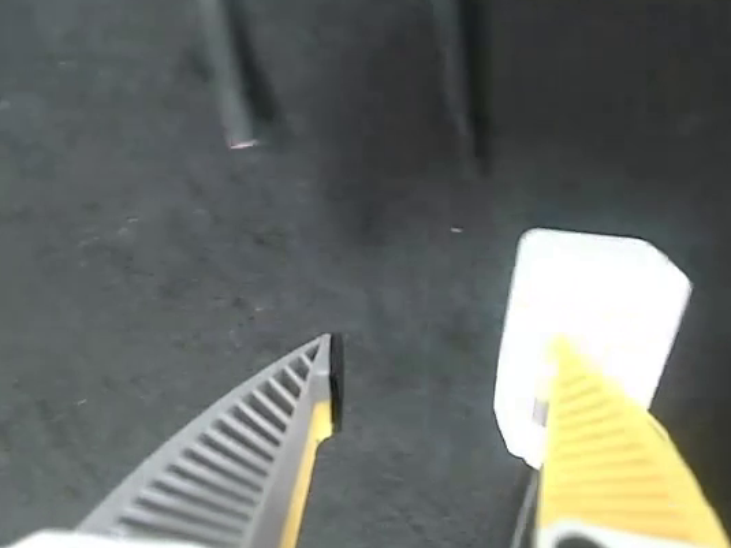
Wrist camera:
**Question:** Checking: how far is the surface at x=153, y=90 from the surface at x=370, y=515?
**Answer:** About 0.121 m, straight-line.

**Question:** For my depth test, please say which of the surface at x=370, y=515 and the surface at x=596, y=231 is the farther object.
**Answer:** The surface at x=370, y=515, it's more distant.

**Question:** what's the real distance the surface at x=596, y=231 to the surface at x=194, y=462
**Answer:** I'd say 0.100 m.

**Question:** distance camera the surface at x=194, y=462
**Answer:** 0.092 m from the camera.

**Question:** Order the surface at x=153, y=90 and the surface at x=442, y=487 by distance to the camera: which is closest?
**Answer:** It looks like the surface at x=153, y=90 is nearer.

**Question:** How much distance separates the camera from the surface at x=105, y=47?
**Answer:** Depth: 0.138 m.

